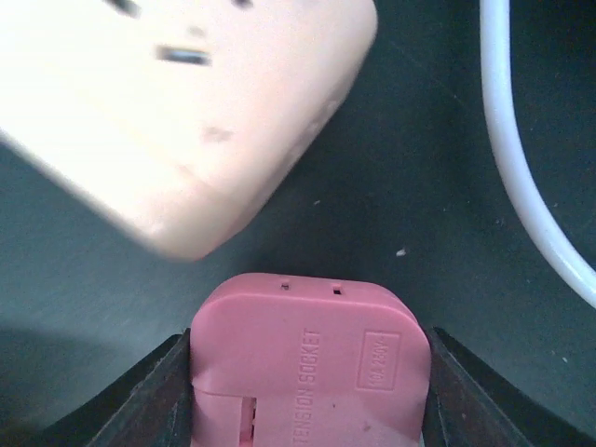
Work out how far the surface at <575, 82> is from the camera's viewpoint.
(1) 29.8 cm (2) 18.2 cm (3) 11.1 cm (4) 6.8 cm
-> 3
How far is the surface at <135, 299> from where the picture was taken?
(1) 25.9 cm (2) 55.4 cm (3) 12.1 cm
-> 3
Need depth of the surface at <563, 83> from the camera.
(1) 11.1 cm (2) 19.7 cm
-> 1
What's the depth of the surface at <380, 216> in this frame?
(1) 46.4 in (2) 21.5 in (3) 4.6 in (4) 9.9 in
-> 3
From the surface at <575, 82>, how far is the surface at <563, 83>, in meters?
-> 0.004 m
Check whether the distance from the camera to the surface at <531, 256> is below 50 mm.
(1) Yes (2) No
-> 2
